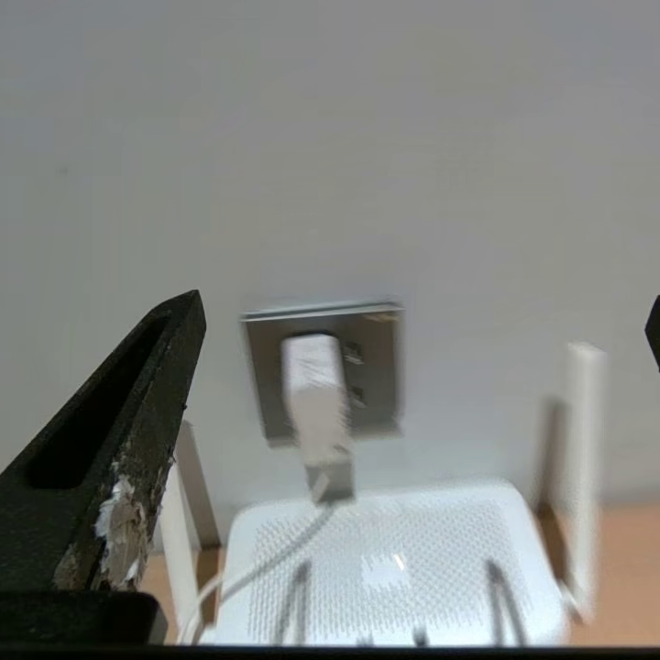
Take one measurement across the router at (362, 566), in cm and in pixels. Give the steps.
Physical size ≈ 22.1 cm
Edge pixels: (228, 572), (548, 560)
Size in the image = √((548 - 228)² + (572 - 560)²) = 320 px
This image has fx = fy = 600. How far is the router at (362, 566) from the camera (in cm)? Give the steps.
Depth = focal length × physical size / size in the image = 600 × 22.1 / 320 = 41.4 cm
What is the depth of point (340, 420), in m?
0.350
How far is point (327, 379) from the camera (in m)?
0.343
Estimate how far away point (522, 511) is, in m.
0.424
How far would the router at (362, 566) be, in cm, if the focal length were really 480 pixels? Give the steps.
Depth = focal length × physical size / size in the image = 480 × 22.1 / 320 = 33.1 cm
